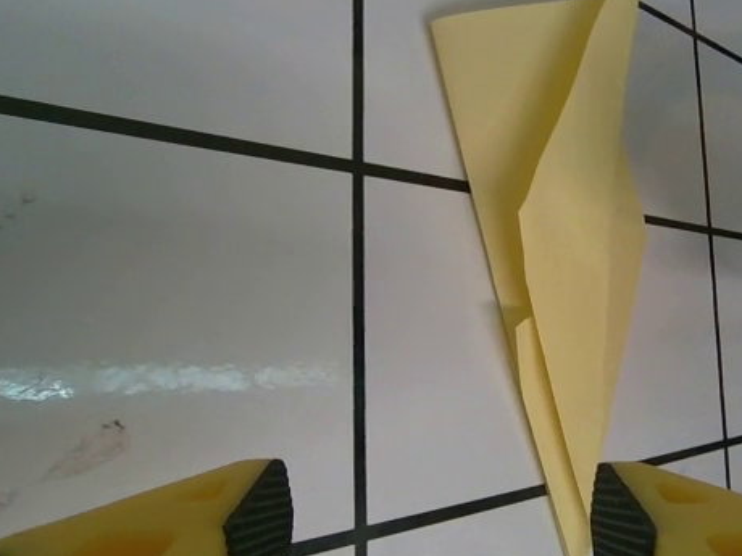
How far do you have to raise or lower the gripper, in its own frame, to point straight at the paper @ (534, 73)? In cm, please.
up 3.0
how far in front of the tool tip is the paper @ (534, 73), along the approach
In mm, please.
168
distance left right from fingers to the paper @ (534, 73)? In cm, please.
right 3.5
